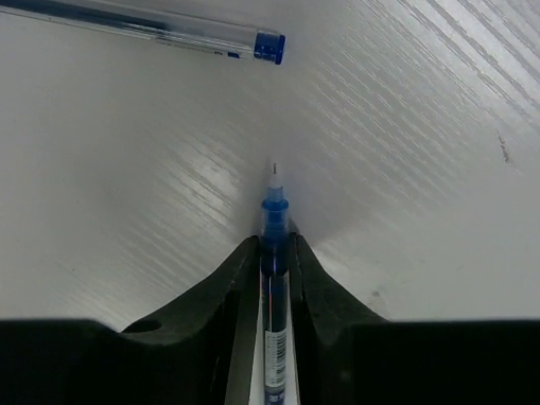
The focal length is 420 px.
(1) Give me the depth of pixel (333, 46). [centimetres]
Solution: Somewhere near 11.8 cm.
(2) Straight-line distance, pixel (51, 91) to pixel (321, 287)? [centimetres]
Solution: About 10.4 cm, straight-line.
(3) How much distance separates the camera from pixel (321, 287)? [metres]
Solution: 0.095 m from the camera.
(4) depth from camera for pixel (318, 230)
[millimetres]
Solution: Depth: 146 mm.
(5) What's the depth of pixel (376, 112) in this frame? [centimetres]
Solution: It's about 12.5 cm away.
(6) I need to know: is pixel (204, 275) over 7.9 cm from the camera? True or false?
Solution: True
